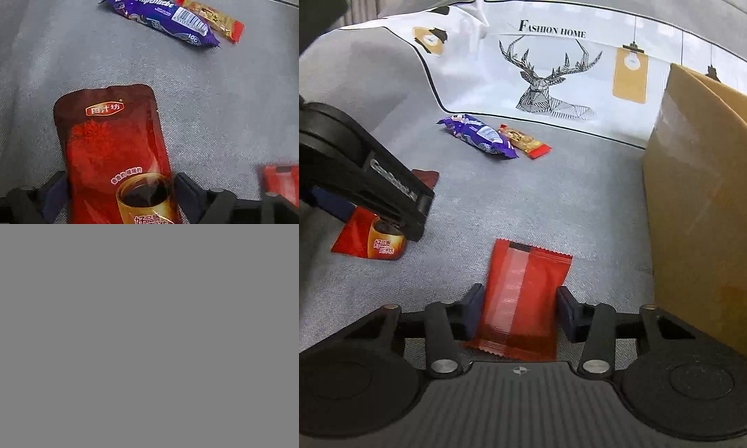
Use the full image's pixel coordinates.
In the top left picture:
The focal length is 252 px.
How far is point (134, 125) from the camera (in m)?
0.16
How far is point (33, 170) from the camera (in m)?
0.16
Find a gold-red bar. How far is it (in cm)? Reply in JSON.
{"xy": [215, 18], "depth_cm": 21.3}
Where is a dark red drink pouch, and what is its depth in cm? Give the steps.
Pixel: (116, 162)
Edges: (65, 171), (168, 158)
Size in the image = sqrt((168 - 65)**2 + (171 - 158)**2) = 104 px
True size ~ 6.4 cm
Depth = focal length * true size / size in the image = 252 * 6.4 / 104 = 15.5 cm
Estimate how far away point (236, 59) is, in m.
0.21
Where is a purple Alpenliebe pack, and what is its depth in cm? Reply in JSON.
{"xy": [160, 16], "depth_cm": 20.4}
